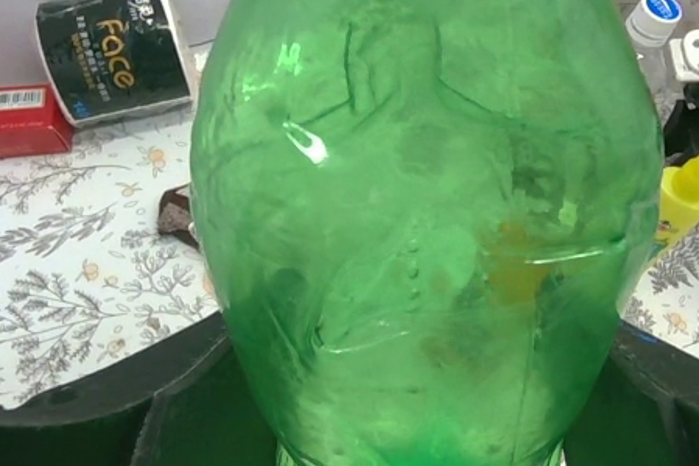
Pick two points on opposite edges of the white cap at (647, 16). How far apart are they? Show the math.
Physical size ~ 3.1 cm
Endpoints: (634, 8), (673, 31)
Size in the image = sqrt((673 - 634)**2 + (31 - 8)**2) = 45 px
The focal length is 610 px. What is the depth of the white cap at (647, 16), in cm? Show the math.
Distance from the camera = focal length * physical size / size in the image = 610 * 3.1 / 45 = 42.0 cm
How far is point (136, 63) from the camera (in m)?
0.49
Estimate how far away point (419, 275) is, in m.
0.06
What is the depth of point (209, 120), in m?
0.07
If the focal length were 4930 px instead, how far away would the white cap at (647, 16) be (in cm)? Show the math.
Distance from the camera = focal length * physical size / size in the image = 4930 * 3.1 / 45 = 339.6 cm
